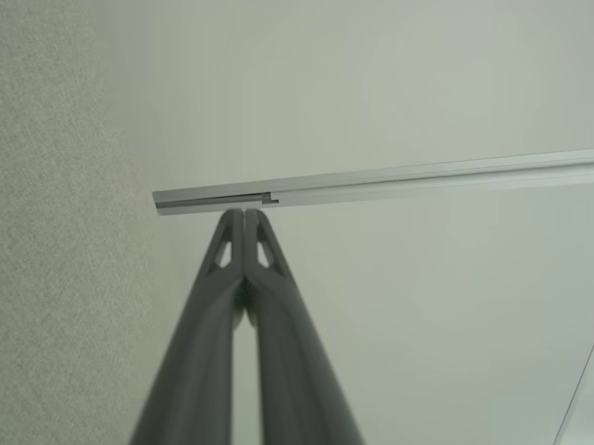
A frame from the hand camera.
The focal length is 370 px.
Question: What's the distance from my viewpoint to the surface at <320, 230>?
(A) 0.800 m (B) 1.210 m
Answer: (A)

Question: what is distance of the surface at <477, 206> to the camera
(A) 0.516 m (B) 0.750 m
Answer: (B)

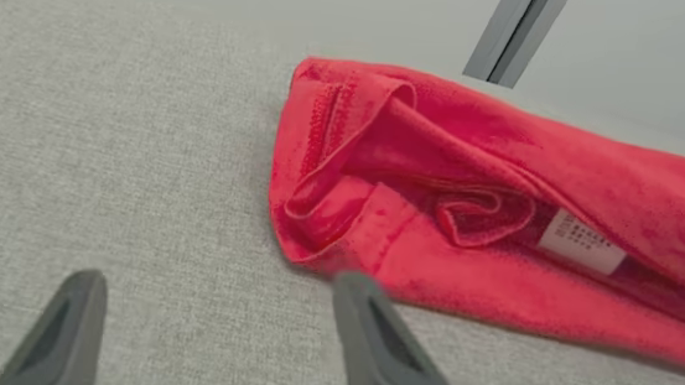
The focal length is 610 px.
Question: What's the distance from my viewpoint to the surface at <317, 296>?
(A) 0.107 m (B) 0.059 m (C) 0.194 m
Answer: (C)

Question: what is distance of the surface at <610, 81> to the camera
(A) 0.751 m (B) 0.370 m (C) 0.527 m
Answer: (A)

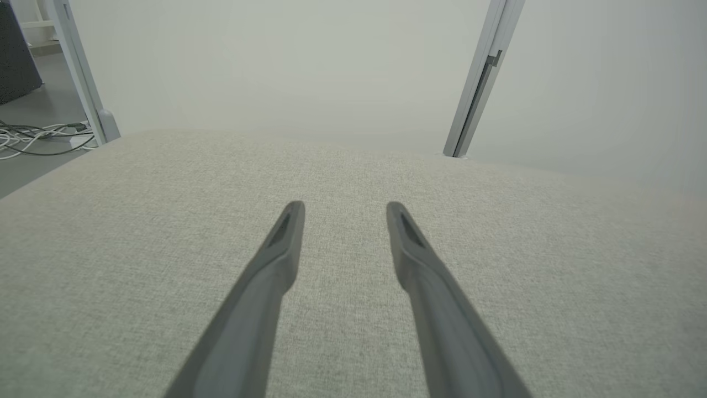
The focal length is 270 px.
Question: What's the distance from my viewpoint to the surface at <449, 160>?
(A) 0.188 m (B) 0.407 m
Answer: (B)

Question: what is distance of the surface at <133, 260> to the camera
(A) 0.205 m (B) 0.101 m
Answer: (A)

